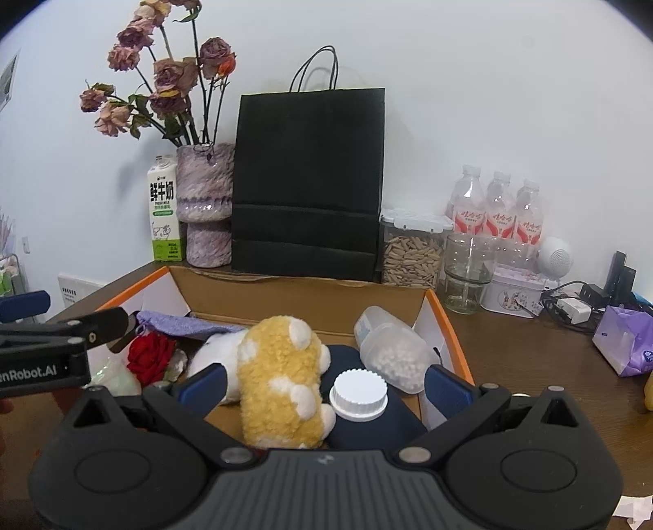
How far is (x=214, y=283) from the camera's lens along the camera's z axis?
1.173 ft

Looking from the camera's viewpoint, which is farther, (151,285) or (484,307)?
(484,307)

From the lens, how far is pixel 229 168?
502 mm

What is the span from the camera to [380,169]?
0.417 meters

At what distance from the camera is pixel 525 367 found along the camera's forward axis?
0.303 m

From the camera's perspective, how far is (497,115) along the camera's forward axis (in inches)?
16.71

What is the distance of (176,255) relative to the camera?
1.940ft

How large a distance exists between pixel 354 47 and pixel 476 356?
570mm

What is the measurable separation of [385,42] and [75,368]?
0.639 metres

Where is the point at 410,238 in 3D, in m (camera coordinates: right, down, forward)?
(0.129, -0.088, 0.456)

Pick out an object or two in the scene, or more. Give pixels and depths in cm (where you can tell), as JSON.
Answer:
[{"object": "seed container", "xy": [412, 253], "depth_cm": 46.3}, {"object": "white cap", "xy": [359, 394], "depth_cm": 19.7}, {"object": "purple tissue pack", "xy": [629, 343]}, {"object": "glass jar", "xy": [467, 273]}, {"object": "yellow plush toy", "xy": [282, 375], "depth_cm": 18.4}]

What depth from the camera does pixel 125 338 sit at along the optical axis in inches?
10.34

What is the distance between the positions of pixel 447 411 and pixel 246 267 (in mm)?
475

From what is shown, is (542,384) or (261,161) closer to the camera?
(542,384)

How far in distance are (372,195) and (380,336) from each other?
0.269m

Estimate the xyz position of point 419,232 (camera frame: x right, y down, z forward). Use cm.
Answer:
(14.2, -9.6, 44.9)

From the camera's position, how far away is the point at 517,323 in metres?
0.407
